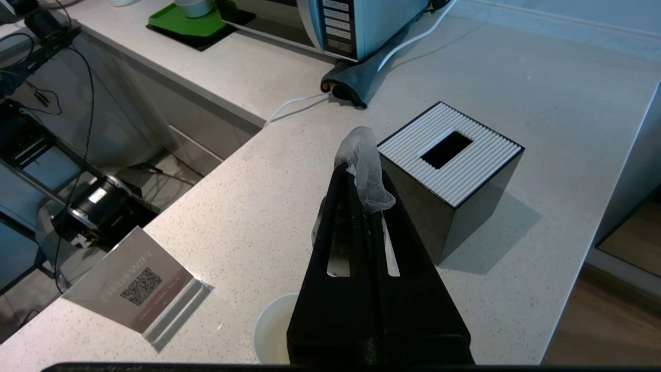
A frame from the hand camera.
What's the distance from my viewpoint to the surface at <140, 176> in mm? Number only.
1589
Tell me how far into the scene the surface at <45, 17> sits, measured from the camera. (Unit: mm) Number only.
1116
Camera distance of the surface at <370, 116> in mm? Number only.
694
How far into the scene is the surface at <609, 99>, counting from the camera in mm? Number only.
639
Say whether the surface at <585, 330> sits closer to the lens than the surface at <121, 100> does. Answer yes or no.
Yes.
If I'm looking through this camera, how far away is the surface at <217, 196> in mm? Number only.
614
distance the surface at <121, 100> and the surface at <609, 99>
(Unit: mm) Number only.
1730
